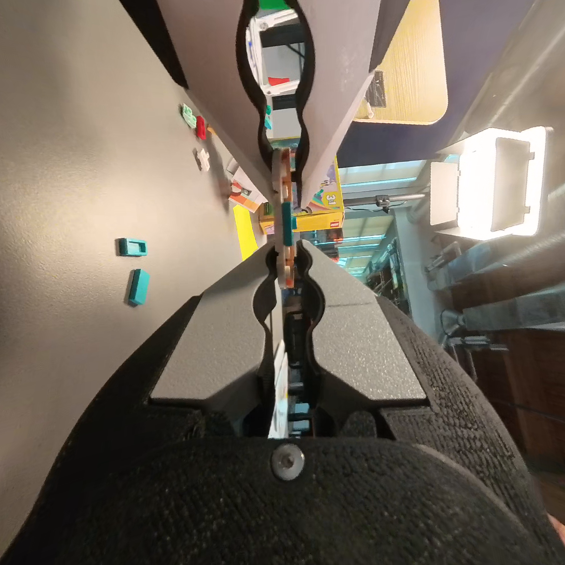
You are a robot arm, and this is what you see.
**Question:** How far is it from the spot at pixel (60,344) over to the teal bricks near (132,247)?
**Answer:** 0.053 m

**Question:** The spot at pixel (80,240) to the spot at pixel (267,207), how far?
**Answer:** 0.387 m

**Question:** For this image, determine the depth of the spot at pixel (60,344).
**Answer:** 0.098 m

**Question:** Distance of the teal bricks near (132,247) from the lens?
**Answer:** 0.134 m

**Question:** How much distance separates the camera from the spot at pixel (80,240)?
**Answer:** 0.107 m

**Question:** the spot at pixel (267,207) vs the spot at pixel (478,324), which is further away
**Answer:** the spot at pixel (478,324)

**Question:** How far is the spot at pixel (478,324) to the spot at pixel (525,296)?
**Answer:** 1.017 m

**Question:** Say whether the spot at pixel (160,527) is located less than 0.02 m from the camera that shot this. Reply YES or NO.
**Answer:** NO

